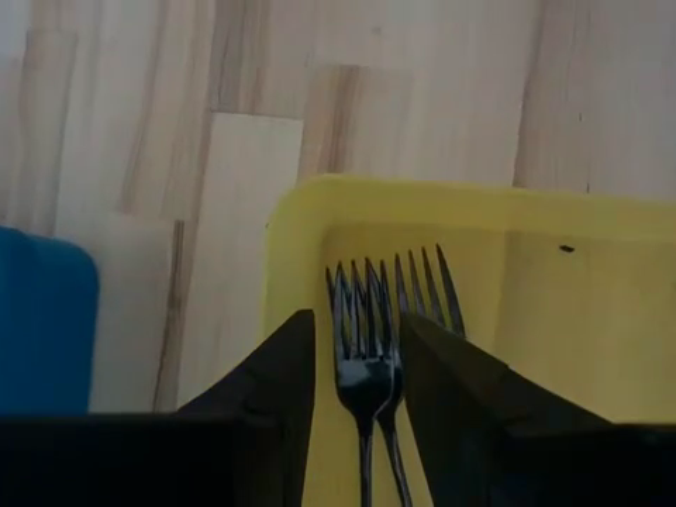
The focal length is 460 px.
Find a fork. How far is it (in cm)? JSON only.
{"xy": [362, 351], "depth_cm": 19.1}
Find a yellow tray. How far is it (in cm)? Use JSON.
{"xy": [628, 321], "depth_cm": 19.0}
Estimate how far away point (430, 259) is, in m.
0.196
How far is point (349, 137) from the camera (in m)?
0.201
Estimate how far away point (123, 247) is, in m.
0.211
